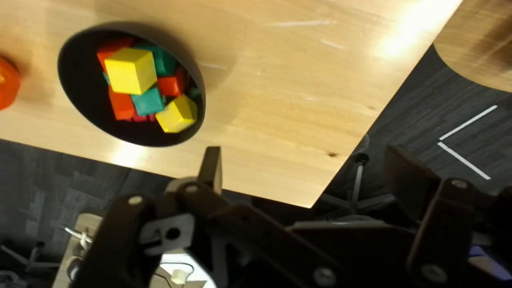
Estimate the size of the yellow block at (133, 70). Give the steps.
Real size ≈ 4.8 cm
Opposite edges: (108, 75), (154, 67)
Size in the image = √((154 − 108)² + (75 − 67)²) = 47 px
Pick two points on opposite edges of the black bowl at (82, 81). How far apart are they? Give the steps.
Real size ≈ 15.3 cm
Opposite edges: (118, 138), (147, 26)
Size in the image = √((147 − 118)² + (138 − 26)²) = 116 px
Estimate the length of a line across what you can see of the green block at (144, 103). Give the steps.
Real size ≈ 3.4 cm
Opposite edges: (135, 107), (161, 97)
Size in the image = √((161 − 135)² + (107 − 97)²) = 28 px
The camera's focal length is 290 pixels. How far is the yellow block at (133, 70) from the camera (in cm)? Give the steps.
Depth = focal length × real size / size in the image = 290 × 4.8 / 47 = 29.6 cm
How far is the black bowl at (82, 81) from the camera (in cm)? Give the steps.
Depth = focal length × real size / size in the image = 290 × 15.3 / 116 = 38.2 cm
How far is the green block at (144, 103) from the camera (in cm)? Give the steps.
Depth = focal length × real size / size in the image = 290 × 3.4 / 28 = 35.2 cm
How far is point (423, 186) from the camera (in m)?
0.13
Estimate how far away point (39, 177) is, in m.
1.70
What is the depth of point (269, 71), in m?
0.38
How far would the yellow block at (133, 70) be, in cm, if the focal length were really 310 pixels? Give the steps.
Depth = focal length × real size / size in the image = 310 × 4.8 / 47 = 31.7 cm
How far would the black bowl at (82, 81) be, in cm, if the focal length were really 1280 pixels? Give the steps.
Depth = focal length × real size / size in the image = 1280 × 15.3 / 116 = 168.8 cm
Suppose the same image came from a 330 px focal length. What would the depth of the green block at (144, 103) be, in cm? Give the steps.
Depth = focal length × real size / size in the image = 330 × 3.4 / 28 = 40.1 cm
